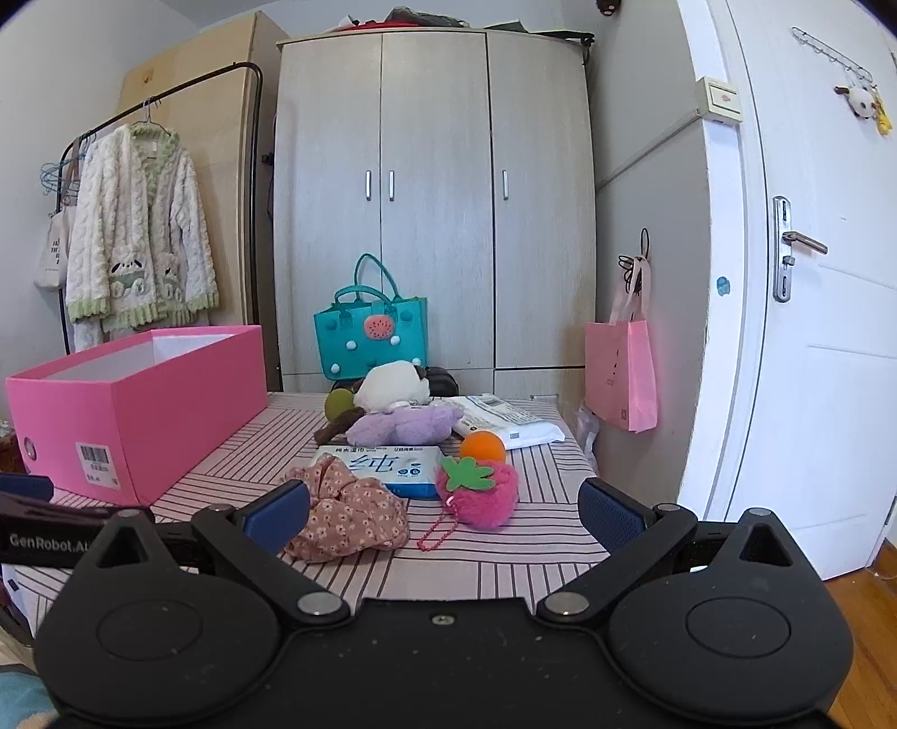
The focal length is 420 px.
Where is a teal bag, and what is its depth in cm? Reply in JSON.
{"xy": [370, 336], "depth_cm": 111.8}
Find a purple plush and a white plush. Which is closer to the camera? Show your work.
Purple plush: pixel (403, 423), depth ≈ 38.4 cm
White plush: pixel (392, 384), depth ≈ 43.6 cm
Compare the depths: 38.4 < 43.6
Closer: purple plush
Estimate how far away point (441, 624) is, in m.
0.05
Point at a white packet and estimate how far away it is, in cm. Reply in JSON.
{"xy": [508, 420], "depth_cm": 43.4}
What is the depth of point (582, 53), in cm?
106.9
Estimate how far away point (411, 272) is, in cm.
126.8
